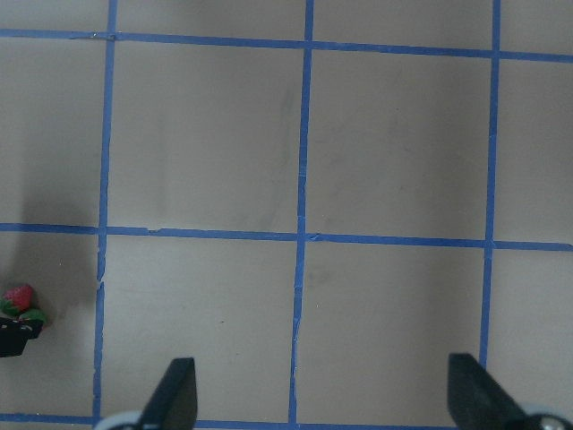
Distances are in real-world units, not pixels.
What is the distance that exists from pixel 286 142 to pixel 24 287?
36.2 cm

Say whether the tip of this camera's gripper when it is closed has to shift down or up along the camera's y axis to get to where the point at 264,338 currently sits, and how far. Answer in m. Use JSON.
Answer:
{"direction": "down", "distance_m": 0.094}

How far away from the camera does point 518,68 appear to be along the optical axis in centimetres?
51.7

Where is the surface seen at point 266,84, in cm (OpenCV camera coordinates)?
(-2.6, -16.2, 51.1)

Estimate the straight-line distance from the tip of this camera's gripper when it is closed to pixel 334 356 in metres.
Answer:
0.381

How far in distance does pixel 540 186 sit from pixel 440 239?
143mm

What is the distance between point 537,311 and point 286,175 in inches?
14.23

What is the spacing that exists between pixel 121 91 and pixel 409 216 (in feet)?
1.268

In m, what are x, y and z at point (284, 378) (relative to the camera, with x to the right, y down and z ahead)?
(-0.004, 0.202, 0.519)

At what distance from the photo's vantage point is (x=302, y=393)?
0.520 m

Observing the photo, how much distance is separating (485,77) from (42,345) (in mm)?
642

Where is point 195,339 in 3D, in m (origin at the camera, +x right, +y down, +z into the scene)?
(-0.114, 0.153, 0.515)

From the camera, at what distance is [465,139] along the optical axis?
518 mm

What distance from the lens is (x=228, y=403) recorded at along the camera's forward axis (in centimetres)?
51.8

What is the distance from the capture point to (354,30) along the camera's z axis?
20.16 inches

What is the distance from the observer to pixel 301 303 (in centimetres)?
51.8

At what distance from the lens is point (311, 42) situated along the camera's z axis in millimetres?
511

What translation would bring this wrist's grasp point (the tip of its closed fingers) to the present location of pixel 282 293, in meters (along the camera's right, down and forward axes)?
(-0.019, 0.038, 0.357)

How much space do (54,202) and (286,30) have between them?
35.4 centimetres

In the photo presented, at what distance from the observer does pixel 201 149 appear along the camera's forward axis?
0.511m

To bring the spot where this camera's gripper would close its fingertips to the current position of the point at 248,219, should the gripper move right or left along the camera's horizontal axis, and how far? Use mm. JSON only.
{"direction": "left", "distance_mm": 61}

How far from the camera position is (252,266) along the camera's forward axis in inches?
20.29
